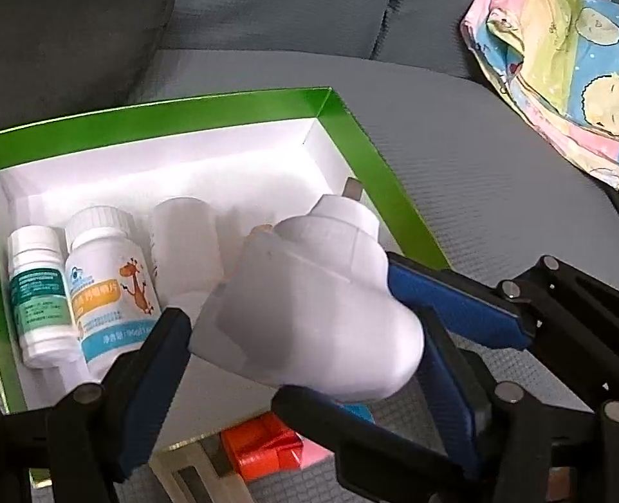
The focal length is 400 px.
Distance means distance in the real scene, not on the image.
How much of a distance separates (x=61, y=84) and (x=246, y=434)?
10.20 inches

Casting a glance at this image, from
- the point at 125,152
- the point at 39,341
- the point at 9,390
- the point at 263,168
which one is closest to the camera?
the point at 9,390

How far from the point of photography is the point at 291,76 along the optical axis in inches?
16.53

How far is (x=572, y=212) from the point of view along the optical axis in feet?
1.735

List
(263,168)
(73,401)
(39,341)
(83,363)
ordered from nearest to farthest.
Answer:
(73,401)
(39,341)
(83,363)
(263,168)

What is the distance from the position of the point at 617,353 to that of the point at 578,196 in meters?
0.606

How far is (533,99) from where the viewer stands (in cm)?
62.5

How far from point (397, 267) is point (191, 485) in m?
0.165

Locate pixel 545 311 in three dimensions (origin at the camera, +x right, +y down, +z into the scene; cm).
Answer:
(7.7, 2.1, 11.2)

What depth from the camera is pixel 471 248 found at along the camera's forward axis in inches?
14.91

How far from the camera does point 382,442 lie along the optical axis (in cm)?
8.1

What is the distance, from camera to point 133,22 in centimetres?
22.8

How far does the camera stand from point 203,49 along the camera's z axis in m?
0.430

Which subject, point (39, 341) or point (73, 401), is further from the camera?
point (39, 341)

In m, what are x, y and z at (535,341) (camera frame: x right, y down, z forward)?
(0.077, 0.032, 0.117)

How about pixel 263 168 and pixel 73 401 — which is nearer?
pixel 73 401

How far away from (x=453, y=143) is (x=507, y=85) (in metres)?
0.249

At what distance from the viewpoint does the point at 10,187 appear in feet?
0.697

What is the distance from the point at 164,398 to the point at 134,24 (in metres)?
0.258

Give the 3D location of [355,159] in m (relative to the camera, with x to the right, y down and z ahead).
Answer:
(0.036, -0.072, 0.304)

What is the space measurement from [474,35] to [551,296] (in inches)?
21.58

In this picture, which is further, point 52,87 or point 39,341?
point 52,87

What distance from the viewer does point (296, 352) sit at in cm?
8.6
